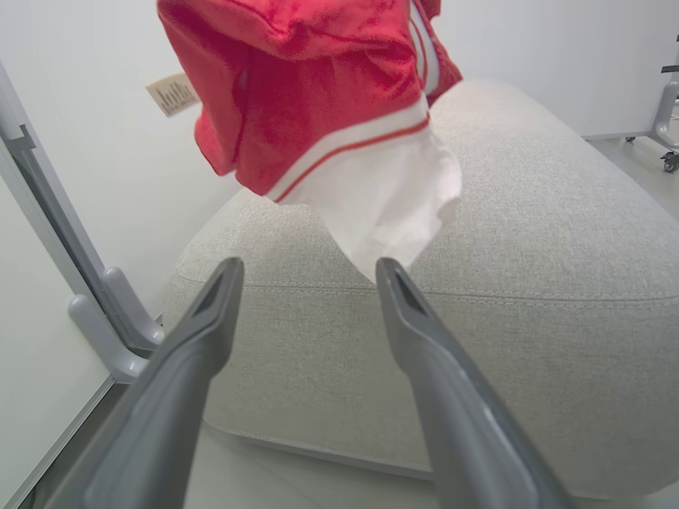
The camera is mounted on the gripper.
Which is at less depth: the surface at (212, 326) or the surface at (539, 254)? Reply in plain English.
Of the surface at (212, 326) and the surface at (539, 254), the camera is closer to the surface at (212, 326).
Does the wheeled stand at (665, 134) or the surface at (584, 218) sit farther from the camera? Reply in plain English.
Of the pair the wheeled stand at (665, 134) and the surface at (584, 218), the one farther out is the wheeled stand at (665, 134).
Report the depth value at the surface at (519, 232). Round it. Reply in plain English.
The estimated depth of the surface at (519, 232) from the camera is 0.31 m.
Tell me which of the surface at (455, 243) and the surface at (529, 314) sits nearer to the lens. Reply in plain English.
Comparing the surface at (455, 243) with the surface at (529, 314), the nearer to the camera is the surface at (529, 314).
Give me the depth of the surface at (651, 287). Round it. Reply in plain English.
The surface at (651, 287) is at a depth of 0.27 m.
